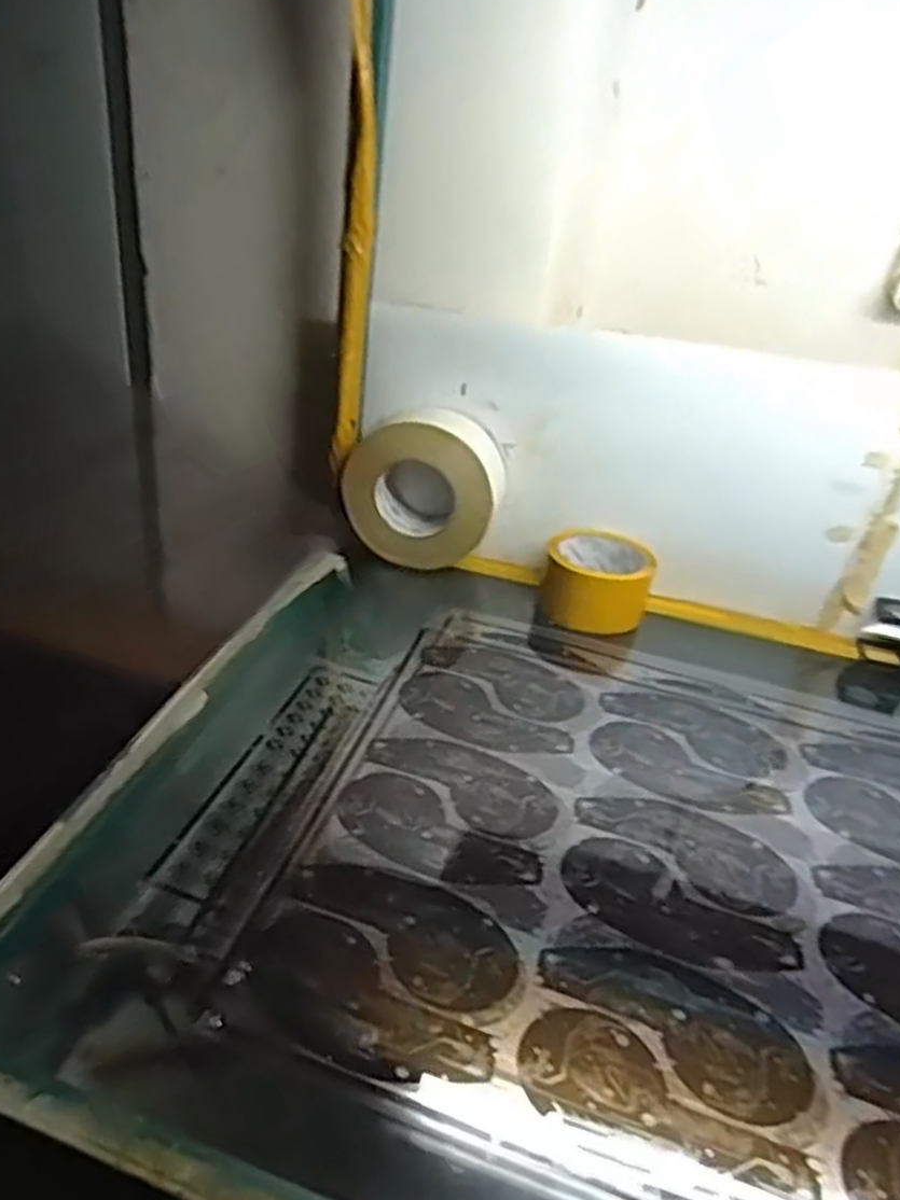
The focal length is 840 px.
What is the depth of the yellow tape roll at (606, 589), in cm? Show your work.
Opposite edges: (541, 583), (652, 583)
Actual span: about 10.0 cm
Apparent span = 652 - 541 = 111 px
Depth = focal length * actual span / apparent span = 840 * 10.0 / 111 = 75.7 cm
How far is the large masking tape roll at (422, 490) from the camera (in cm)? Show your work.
Opposite edges: (338, 484), (505, 484)
Actual span: about 15.8 cm
Apparent span = 505 - 338 = 167 px
Depth = focal length * actual span / apparent span = 840 * 15.8 / 167 = 79.5 cm
